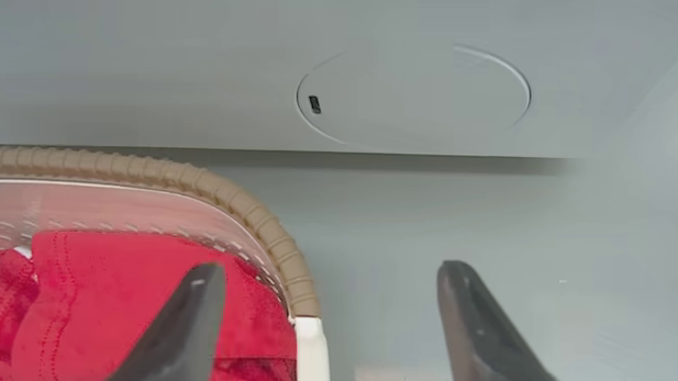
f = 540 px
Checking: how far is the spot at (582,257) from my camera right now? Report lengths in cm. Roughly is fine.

32 centimetres

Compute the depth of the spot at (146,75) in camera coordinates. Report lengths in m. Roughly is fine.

0.25 metres

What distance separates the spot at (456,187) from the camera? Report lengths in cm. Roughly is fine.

34 centimetres

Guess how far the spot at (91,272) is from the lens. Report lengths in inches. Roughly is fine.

8 inches

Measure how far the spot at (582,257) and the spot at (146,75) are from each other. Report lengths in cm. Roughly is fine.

26 centimetres

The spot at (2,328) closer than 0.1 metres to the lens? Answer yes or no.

no

